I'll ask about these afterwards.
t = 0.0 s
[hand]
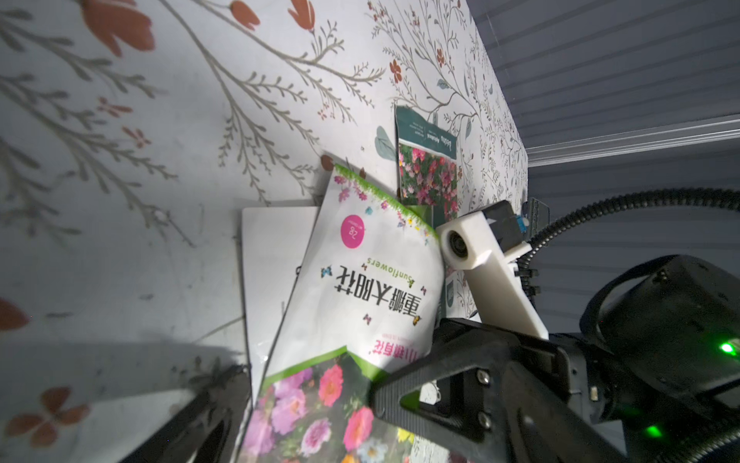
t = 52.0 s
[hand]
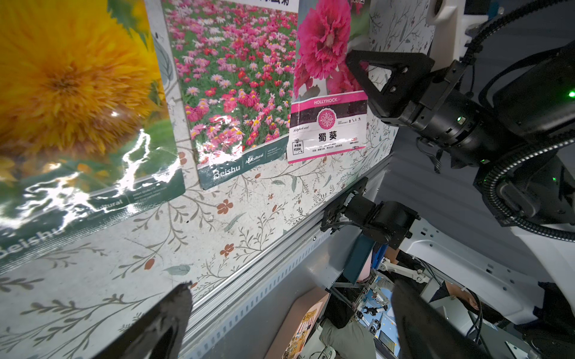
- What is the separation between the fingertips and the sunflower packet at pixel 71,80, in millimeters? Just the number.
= 143
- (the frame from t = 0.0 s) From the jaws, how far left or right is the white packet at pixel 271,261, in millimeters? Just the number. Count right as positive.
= -41
